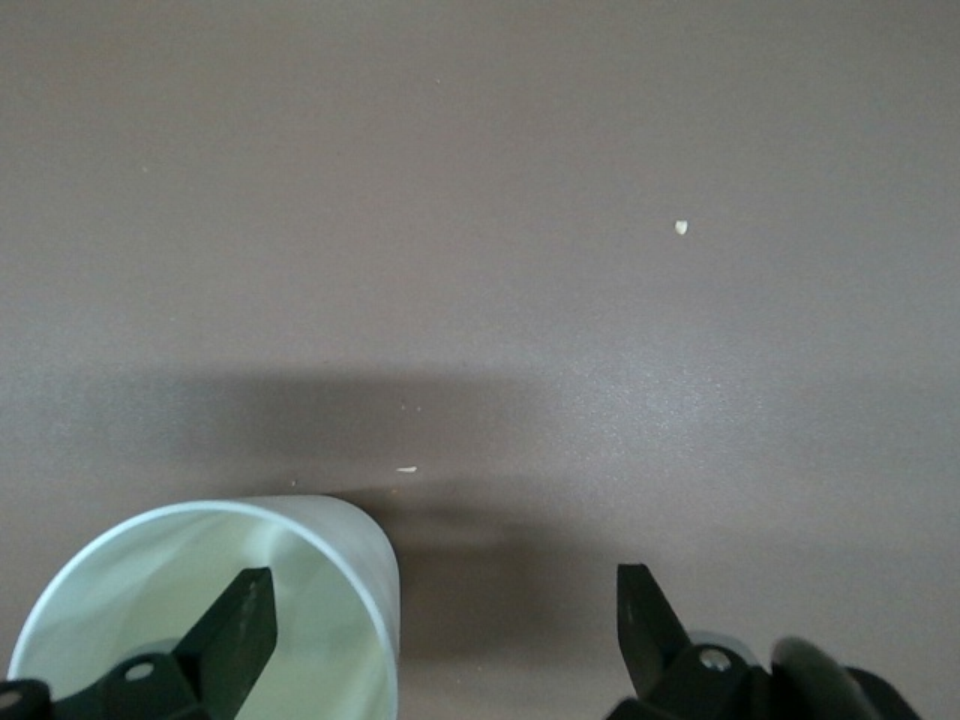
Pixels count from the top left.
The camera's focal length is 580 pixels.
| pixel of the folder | not visible |
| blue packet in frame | no |
